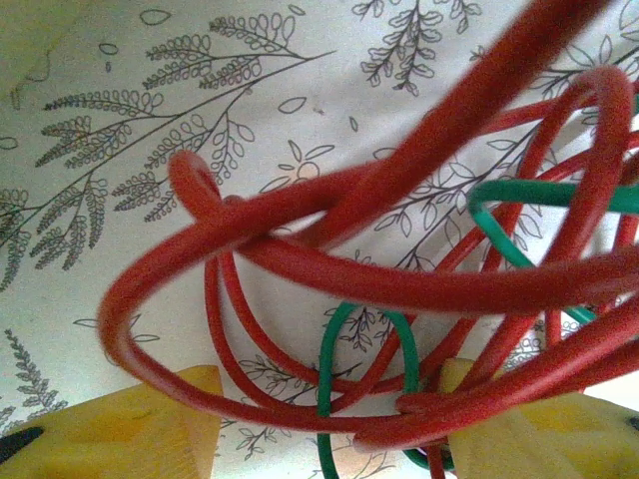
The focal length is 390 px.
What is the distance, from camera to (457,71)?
3.33 inches

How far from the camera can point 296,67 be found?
8.7 cm

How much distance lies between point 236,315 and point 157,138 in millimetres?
46

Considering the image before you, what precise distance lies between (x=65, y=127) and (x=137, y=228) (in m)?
0.03

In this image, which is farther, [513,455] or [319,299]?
[319,299]

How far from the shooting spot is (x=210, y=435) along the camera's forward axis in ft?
0.28

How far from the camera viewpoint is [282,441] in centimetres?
10.0

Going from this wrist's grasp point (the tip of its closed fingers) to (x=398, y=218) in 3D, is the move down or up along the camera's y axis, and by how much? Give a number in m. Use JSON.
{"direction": "up", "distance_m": 0.039}

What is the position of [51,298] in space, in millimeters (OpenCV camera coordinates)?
(-70, 15, 99)

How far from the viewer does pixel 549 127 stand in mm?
79

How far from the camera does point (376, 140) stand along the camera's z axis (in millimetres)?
88

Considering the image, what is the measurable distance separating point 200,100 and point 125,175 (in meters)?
0.03

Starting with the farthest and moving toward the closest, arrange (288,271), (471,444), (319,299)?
1. (319,299)
2. (471,444)
3. (288,271)

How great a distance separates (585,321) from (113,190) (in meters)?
0.11

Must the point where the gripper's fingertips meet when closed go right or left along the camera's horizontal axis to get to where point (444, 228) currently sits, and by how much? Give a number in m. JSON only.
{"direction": "right", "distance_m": 0.026}

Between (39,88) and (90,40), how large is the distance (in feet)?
0.06

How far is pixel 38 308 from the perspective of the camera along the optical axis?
9.9 cm

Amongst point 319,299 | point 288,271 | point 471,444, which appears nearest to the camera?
point 288,271

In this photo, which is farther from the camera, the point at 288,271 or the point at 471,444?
the point at 471,444

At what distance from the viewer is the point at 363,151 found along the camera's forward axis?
0.09 meters

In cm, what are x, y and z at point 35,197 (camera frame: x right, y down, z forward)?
(-7.1, -1.1, 9.5)

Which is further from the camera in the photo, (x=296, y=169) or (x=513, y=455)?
(x=296, y=169)

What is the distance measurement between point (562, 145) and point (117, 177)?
0.338 feet

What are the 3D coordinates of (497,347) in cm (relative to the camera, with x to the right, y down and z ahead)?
(3.2, 2.0, 7.1)

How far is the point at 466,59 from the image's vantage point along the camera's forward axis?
0.275 feet

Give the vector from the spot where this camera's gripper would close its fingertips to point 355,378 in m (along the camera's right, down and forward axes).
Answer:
(0.006, 0.000, 0.003)

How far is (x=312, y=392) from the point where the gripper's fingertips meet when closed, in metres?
0.007
